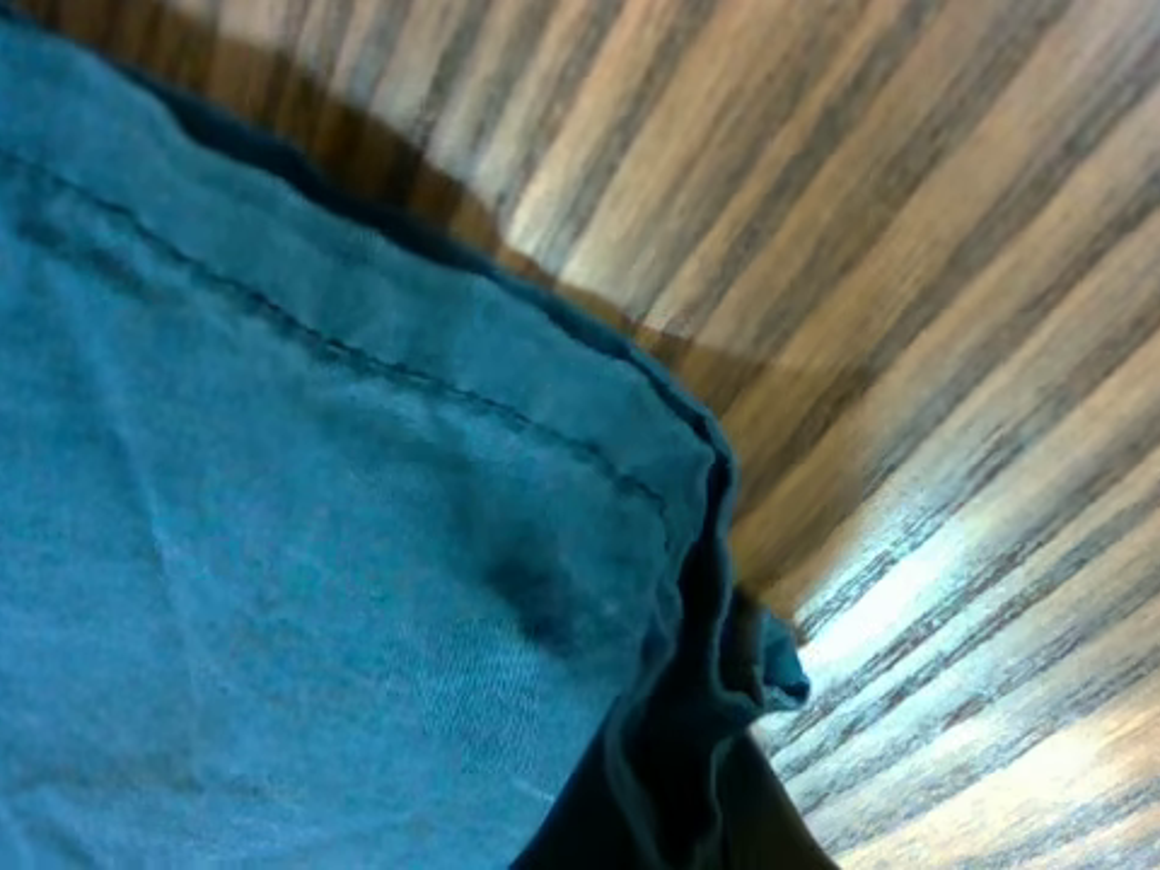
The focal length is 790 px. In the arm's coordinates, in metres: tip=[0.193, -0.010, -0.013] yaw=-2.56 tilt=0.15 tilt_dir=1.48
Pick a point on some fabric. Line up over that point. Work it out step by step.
Fabric: pixel (341, 631)
Going straight down, the gripper lands at: (685, 717)
Offset right in the image: about -0.040 m
Offset up in the image: about 0.012 m
Image right, in the arm's axes = (cos(yaw), sin(yaw)) = (cos(-2.56), sin(-2.56)) = (-0.836, -0.549)
Image up, in the arm's axes = (-sin(yaw), cos(yaw)) = (0.549, -0.836)
Move = offset right * image right + offset up * image up = -0.040 * (-0.836, -0.549) + 0.012 * (0.549, -0.836) = (0.040, 0.012) m
Goal = tip + move = (0.193, -0.010) + (0.040, 0.012) = (0.233, 0.002) m
Length of the move = sqrt(0.040^2 + 0.012^2) = 0.042 m
Lined up to begin with (within 0.02 m)? 0.042 >= 0.02, so no
